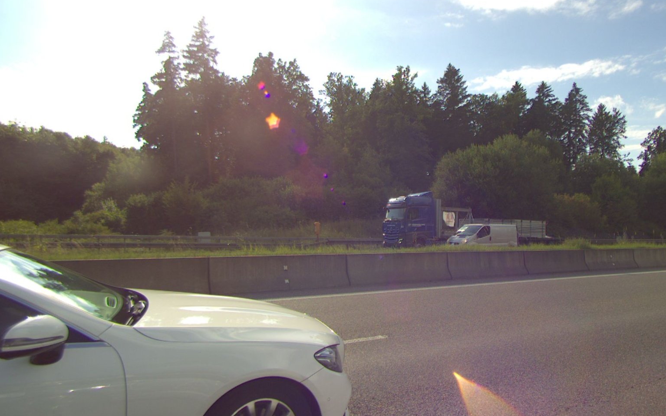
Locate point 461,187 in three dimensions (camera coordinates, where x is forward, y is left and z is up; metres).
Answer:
(43.21, -13.20, 2.03)

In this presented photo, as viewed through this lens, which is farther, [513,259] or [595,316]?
[513,259]

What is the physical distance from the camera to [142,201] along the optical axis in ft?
150

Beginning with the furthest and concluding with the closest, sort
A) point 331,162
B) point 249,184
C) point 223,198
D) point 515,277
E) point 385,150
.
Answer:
point 385,150 > point 331,162 > point 249,184 > point 223,198 > point 515,277

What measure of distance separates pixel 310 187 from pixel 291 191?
97.3 inches

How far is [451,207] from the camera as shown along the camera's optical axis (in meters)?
28.3

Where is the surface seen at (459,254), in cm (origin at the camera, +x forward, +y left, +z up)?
(1318, -401, -140)

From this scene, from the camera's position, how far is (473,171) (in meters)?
42.4

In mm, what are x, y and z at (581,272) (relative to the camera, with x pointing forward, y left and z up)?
(13792, -8410, -2094)

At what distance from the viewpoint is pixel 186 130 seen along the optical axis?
268 ft

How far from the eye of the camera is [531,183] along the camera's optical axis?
4567cm

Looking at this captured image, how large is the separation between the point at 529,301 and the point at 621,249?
12.3 metres

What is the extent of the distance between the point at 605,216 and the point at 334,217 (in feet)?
130

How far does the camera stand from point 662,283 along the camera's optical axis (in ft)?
36.7

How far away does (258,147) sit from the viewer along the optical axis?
77903 millimetres

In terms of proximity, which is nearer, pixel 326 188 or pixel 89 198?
pixel 326 188

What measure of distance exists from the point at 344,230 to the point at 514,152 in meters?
21.5

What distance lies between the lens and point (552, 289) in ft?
32.9

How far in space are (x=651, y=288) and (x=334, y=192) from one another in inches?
1529

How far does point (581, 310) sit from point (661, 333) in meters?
1.60

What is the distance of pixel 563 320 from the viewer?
22.0 ft

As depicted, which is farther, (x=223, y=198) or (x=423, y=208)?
(x=223, y=198)

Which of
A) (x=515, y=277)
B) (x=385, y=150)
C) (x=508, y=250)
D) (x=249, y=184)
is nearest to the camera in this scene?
(x=515, y=277)
